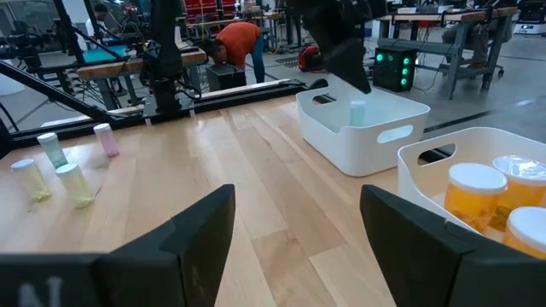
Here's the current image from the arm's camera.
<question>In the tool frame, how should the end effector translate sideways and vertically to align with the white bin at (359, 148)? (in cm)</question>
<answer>11 centimetres right; 7 centimetres down</answer>
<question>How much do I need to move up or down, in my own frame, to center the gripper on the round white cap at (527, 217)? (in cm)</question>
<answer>7 centimetres down</answer>
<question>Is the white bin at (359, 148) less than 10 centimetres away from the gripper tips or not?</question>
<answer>No</answer>
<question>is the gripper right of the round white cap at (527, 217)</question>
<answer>No</answer>
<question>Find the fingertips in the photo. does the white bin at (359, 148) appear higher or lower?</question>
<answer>Higher</answer>
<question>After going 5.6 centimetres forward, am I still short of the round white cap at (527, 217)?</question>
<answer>Yes</answer>
